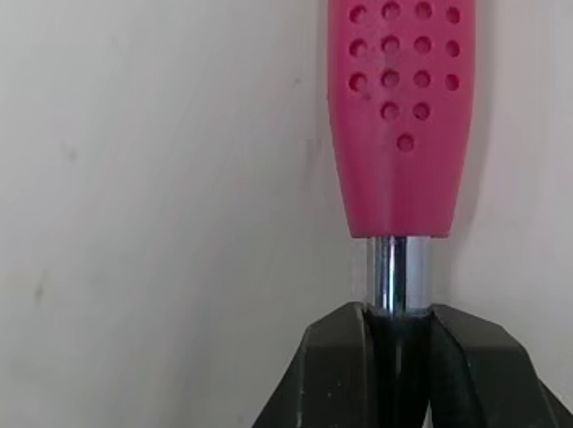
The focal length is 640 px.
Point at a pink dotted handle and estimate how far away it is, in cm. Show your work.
Pixel: (403, 44)
Endpoints: (328, 59), (473, 59)
Span in pixels = 473 - 328 = 145 px
True span ≈ 2.1 cm
Distance from the camera = focal length × true span / span in pixels = 640 × 2.1 / 145 = 9.3 cm
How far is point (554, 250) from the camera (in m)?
0.102
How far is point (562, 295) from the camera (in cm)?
10.3
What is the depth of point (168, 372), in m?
0.107
